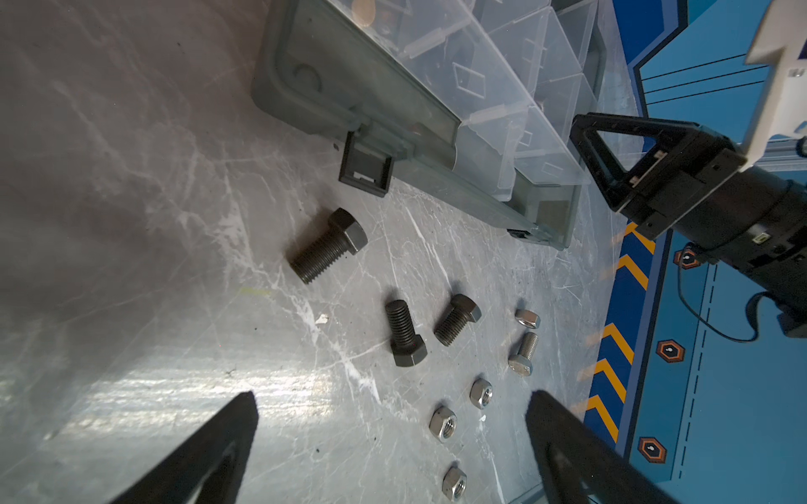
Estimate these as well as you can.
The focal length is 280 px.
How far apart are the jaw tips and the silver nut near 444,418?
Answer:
~18.6 centimetres
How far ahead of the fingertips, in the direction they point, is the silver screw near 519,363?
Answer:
~17.6 centimetres
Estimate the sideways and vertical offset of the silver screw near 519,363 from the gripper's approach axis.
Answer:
right: 15.1 centimetres / down: 17.5 centimetres
